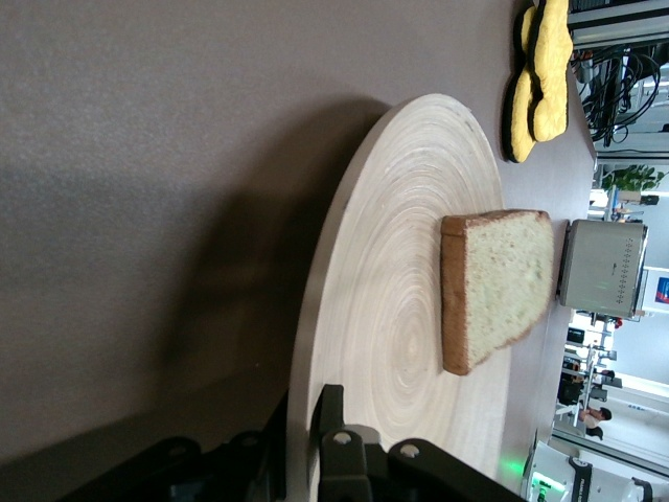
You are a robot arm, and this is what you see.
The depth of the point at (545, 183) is 0.691 metres.
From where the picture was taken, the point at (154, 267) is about 0.124 metres away.
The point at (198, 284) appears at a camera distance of 0.138 metres.
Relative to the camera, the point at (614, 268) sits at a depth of 1.024 metres.
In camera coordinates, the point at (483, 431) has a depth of 0.346 metres.
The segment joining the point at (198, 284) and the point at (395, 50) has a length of 0.172 metres.
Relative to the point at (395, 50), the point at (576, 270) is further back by 0.854 metres.
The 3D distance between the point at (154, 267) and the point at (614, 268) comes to 1.180 metres.
